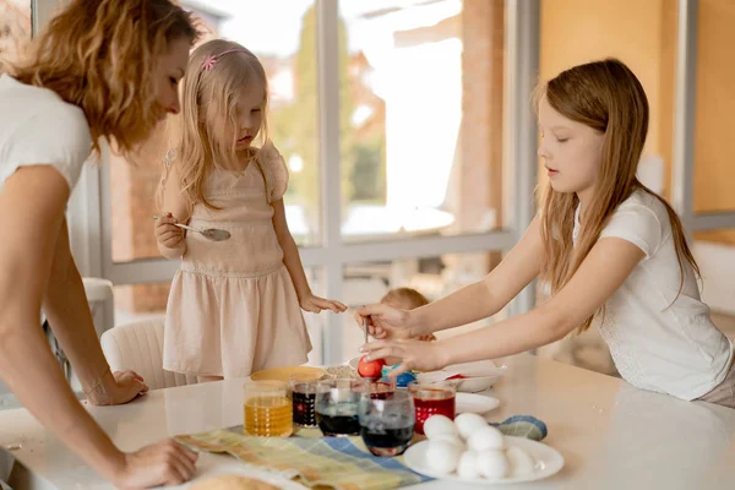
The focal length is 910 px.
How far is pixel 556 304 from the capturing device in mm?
1764

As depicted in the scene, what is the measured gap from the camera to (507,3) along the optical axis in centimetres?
417

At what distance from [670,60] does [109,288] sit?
117 inches

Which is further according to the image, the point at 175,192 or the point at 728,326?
the point at 728,326

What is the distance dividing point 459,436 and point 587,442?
0.24m

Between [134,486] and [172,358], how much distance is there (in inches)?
39.3

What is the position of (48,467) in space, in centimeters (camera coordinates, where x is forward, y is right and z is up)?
(142, -50, -35)

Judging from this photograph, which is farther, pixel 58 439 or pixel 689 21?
pixel 689 21

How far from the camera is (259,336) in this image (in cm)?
247

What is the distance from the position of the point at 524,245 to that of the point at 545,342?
43 cm

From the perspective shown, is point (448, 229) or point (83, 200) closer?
point (83, 200)

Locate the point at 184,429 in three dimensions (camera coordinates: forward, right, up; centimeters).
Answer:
(158, -32, -32)

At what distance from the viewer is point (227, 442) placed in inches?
58.4

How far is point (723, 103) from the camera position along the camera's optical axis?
4656mm

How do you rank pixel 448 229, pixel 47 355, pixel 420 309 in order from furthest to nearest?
1. pixel 448 229
2. pixel 420 309
3. pixel 47 355

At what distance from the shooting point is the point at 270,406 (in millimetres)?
1517

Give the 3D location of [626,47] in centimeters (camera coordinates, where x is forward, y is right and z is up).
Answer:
(442, 125, 96)

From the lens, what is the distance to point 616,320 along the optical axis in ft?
6.20

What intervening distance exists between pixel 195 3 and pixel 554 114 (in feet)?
6.38

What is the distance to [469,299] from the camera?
218cm

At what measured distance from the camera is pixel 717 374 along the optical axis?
5.91 feet

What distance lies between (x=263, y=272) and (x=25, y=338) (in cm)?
126

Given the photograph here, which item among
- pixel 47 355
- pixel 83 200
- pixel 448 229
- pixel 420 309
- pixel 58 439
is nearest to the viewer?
pixel 47 355
